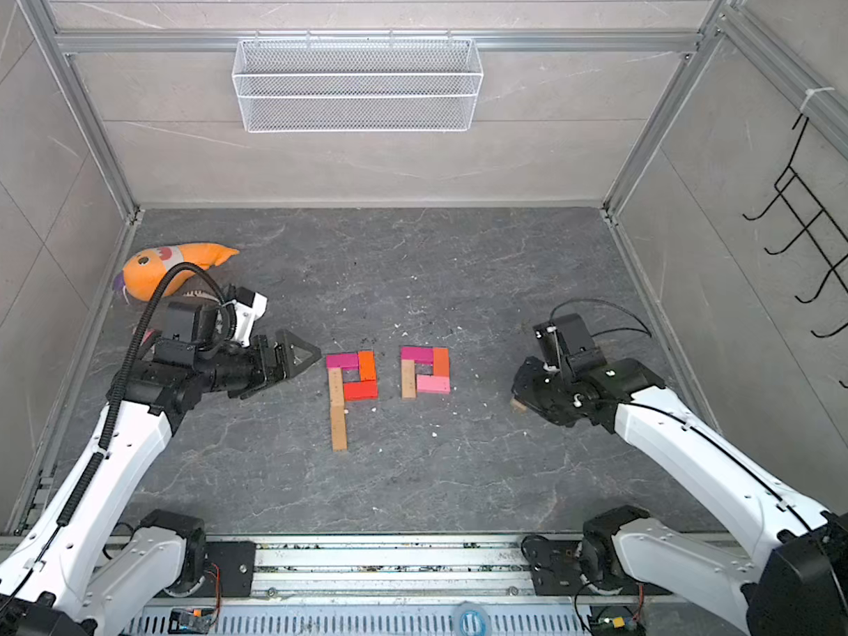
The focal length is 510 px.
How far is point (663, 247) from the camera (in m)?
1.119
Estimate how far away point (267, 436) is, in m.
0.880
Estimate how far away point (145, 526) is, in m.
0.652
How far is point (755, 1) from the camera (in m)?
0.855
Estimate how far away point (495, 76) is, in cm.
99.9
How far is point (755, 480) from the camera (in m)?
0.459
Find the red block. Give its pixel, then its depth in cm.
(365, 388), 93.4 cm
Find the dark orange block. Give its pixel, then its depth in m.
(441, 359), 0.965 m
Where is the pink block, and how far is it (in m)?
(426, 384), 0.928 m
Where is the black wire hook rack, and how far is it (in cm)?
(813, 219), 73.7 cm
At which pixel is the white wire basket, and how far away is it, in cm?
(328, 95), 95.2 cm
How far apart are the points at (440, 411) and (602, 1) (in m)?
0.782
